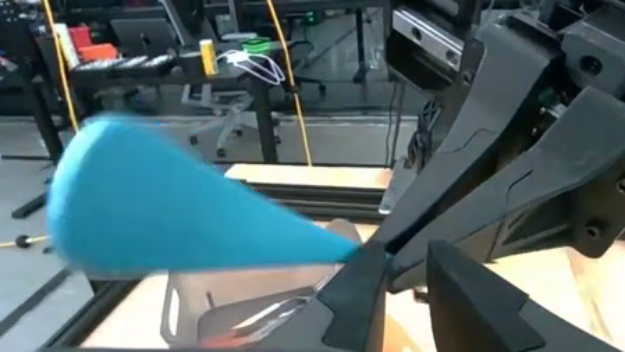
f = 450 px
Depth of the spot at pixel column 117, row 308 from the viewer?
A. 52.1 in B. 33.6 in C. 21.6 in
C.

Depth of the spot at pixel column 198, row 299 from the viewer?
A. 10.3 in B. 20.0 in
B.

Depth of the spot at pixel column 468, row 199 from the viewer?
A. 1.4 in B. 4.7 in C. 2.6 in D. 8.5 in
B.

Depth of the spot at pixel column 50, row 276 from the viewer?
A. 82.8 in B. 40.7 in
A.

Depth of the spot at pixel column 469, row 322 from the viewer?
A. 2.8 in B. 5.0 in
A.

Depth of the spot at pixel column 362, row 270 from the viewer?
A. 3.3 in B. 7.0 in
A.

